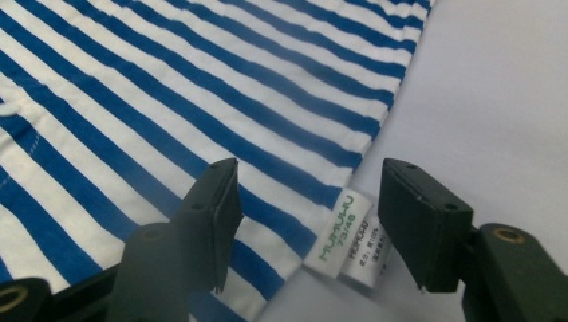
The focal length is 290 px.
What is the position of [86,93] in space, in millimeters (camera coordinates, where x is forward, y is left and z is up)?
(149, 102, 35)

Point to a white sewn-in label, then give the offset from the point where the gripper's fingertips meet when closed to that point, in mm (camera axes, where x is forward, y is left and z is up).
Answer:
(338, 235), offset (-7, -11, -20)

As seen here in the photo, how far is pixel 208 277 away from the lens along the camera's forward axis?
0.069 meters

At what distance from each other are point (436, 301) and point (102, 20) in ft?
0.732

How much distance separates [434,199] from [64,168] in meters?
0.146

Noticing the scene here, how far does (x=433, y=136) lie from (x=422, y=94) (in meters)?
0.023

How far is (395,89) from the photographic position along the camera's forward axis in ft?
0.453

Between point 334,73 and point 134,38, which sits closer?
point 334,73

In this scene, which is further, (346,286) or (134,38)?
(134,38)

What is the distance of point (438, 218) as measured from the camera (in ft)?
0.209

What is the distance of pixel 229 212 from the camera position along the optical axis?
0.081m

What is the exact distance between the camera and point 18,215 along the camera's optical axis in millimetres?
119

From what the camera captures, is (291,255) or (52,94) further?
(52,94)

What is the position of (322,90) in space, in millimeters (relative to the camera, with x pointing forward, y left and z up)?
(142, -19, 34)

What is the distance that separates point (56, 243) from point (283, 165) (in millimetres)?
94

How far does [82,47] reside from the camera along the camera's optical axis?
16.6 cm

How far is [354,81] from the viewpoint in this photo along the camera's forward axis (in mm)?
143

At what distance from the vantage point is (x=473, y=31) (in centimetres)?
15.4
